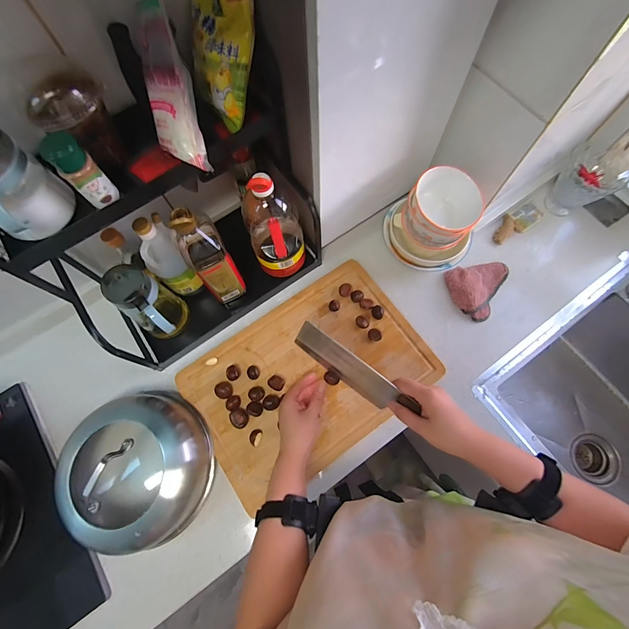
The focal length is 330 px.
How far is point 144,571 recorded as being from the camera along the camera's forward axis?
0.547 m

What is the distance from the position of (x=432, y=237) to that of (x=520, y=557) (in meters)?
0.462

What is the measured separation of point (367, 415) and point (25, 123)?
631 mm

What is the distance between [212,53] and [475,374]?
656 mm

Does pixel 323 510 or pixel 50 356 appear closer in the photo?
pixel 323 510

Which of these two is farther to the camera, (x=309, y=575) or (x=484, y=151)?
(x=484, y=151)

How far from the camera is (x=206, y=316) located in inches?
30.71

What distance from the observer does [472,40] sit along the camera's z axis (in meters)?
0.472

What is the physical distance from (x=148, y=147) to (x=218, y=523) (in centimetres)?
60.6

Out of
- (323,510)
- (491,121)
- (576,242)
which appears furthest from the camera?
(576,242)

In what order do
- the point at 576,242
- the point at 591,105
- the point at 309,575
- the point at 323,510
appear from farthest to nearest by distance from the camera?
1. the point at 576,242
2. the point at 591,105
3. the point at 323,510
4. the point at 309,575

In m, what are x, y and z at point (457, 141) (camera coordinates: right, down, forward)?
(0.269, -0.325, 0.623)

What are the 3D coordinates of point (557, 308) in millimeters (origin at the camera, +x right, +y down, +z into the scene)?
(513, -13, 701)

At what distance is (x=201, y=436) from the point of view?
0.586 metres

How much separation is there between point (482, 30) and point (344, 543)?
2.231ft

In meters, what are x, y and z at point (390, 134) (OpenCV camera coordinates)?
(0.146, -0.347, 0.640)

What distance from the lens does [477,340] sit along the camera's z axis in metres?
0.658

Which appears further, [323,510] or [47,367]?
[47,367]

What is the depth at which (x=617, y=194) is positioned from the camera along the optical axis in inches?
27.93

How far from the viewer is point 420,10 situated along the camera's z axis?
86.1 cm

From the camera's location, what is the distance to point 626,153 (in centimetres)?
68.6

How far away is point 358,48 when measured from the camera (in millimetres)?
927

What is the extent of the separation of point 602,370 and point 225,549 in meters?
0.934
